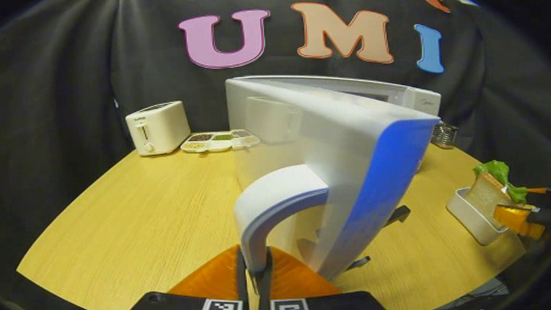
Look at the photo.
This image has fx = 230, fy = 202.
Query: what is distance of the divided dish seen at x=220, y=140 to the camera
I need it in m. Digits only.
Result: 0.626
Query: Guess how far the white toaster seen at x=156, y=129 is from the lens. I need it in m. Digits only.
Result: 0.528
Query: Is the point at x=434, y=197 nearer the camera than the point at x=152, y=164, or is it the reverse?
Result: point at x=434, y=197
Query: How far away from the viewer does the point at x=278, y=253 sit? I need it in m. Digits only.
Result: 0.122
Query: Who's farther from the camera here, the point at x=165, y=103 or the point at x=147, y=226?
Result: point at x=165, y=103
